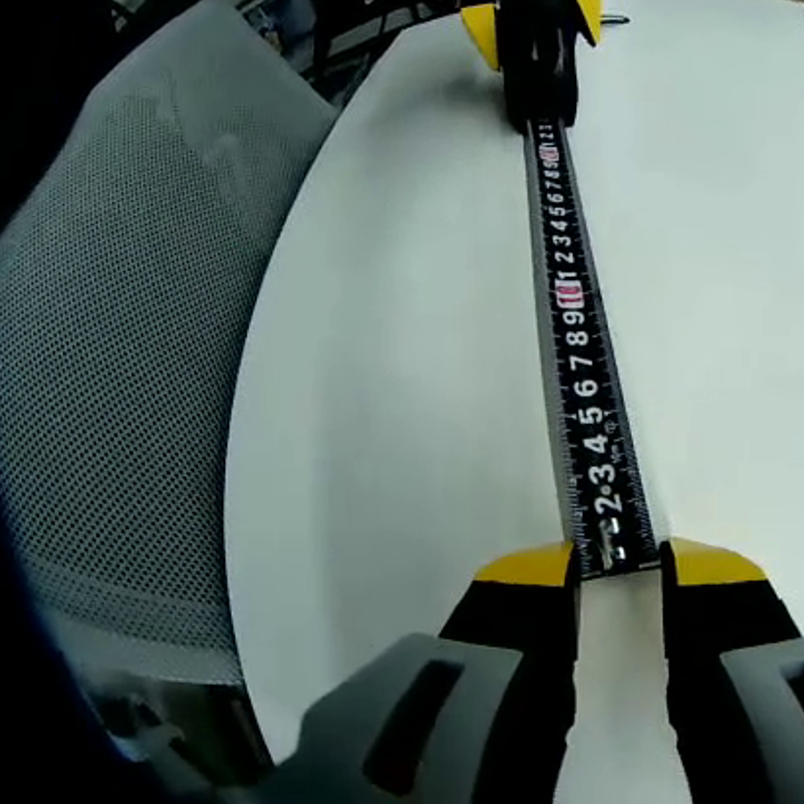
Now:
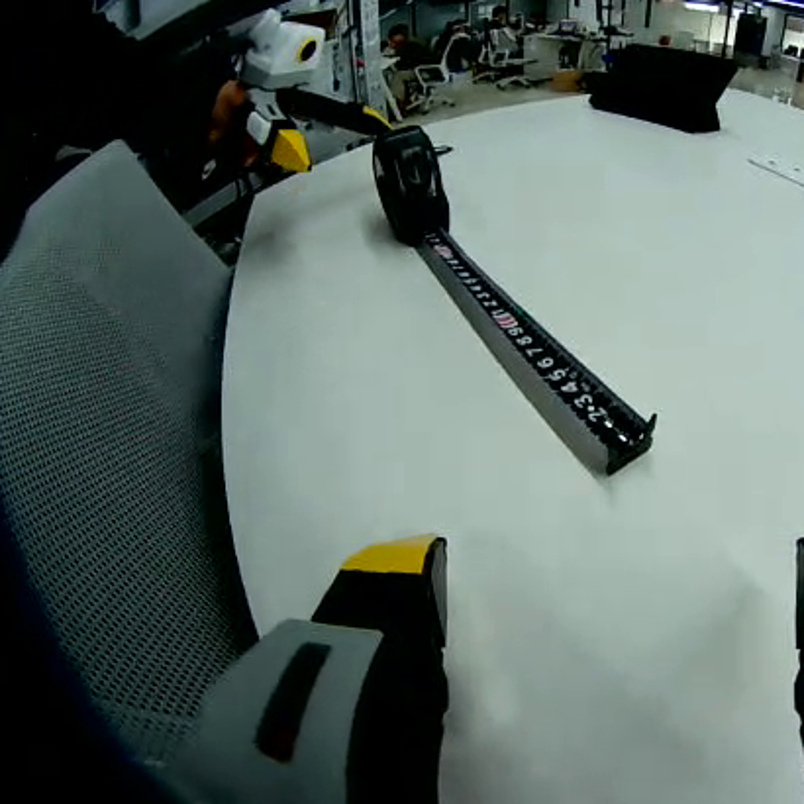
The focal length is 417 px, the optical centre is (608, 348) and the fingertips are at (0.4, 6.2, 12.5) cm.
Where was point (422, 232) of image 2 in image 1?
[536, 120]
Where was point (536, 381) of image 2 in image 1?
[555, 385]
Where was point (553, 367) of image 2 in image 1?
[586, 376]
